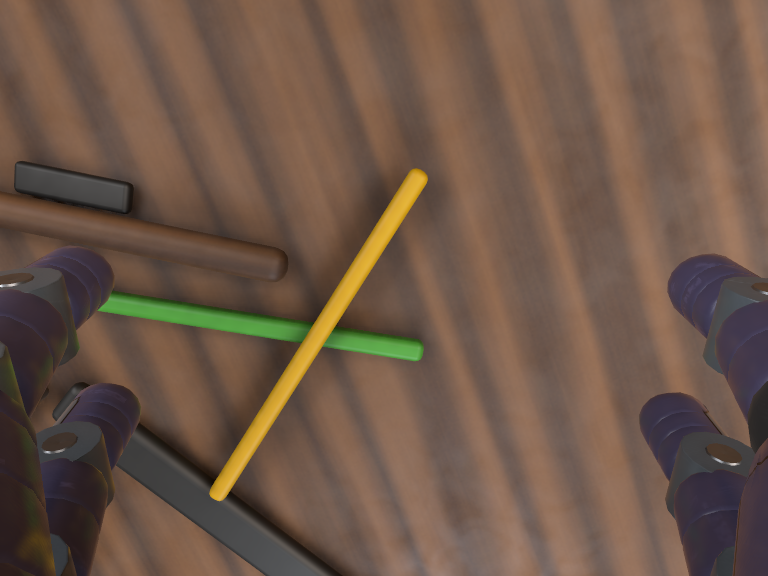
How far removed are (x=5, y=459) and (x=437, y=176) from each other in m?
0.308

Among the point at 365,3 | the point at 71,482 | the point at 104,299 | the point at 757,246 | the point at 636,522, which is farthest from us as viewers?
the point at 636,522

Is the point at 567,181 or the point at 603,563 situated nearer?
the point at 567,181

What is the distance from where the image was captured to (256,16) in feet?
1.068

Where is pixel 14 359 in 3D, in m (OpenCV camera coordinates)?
(-0.064, 0.012, 0.089)

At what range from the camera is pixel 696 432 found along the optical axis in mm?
138

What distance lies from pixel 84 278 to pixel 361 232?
0.235m

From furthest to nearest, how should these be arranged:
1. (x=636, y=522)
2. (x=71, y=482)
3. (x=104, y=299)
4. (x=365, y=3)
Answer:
1. (x=636, y=522)
2. (x=365, y=3)
3. (x=104, y=299)
4. (x=71, y=482)

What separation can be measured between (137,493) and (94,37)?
13.21 inches

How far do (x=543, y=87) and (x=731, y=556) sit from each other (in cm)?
29.3

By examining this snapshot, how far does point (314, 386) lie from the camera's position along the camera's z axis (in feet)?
1.249

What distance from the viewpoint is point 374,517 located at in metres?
0.403

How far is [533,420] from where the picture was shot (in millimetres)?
379

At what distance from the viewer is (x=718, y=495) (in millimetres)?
116

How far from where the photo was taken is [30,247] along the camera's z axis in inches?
14.40

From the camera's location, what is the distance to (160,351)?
37.9cm

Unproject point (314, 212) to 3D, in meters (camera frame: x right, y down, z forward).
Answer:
(-0.048, -0.052, 0.352)

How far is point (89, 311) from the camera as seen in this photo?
0.427ft

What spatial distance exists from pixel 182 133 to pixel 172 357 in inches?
6.35

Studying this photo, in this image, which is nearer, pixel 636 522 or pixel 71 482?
pixel 71 482

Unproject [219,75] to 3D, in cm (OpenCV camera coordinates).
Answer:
(-10.8, -13.9, 33.4)

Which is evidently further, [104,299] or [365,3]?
[365,3]

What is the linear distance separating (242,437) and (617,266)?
0.990 feet
